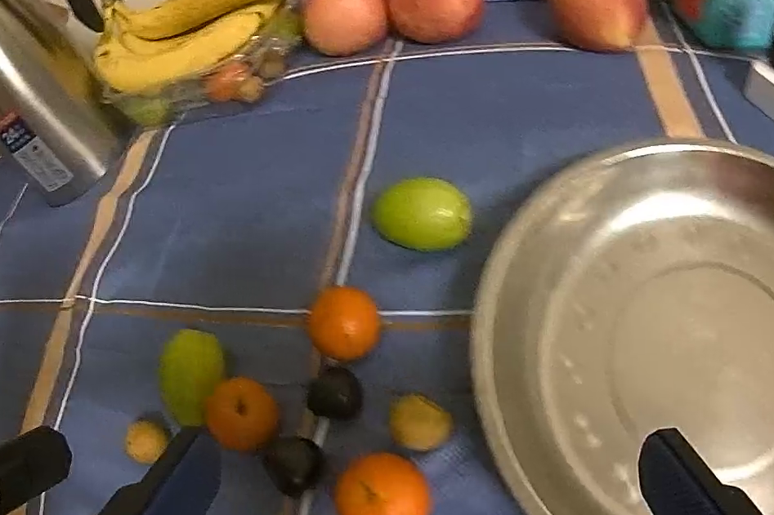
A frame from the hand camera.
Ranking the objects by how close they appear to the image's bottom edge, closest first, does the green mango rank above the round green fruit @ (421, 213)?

yes

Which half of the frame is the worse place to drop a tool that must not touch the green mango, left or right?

left

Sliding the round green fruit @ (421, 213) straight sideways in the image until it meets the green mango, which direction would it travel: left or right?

left

